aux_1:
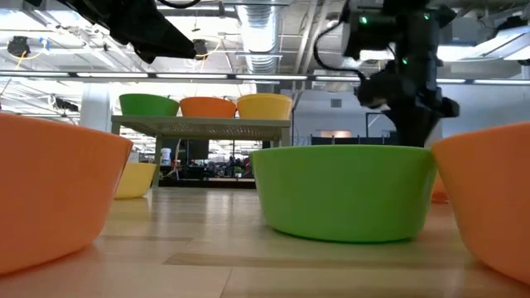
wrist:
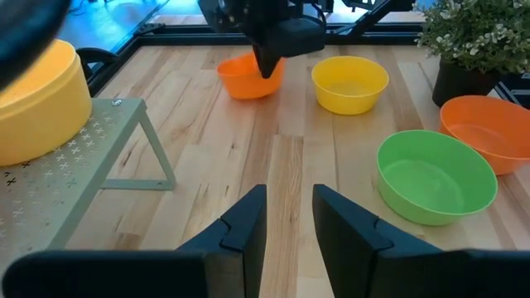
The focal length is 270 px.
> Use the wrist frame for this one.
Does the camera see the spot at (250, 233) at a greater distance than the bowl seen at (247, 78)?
No.
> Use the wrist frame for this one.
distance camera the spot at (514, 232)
285 millimeters.
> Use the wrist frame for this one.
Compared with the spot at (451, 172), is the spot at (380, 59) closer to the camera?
No.
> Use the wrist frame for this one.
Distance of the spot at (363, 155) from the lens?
371 millimeters.
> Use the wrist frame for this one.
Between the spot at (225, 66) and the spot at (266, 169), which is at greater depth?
The spot at (225, 66).
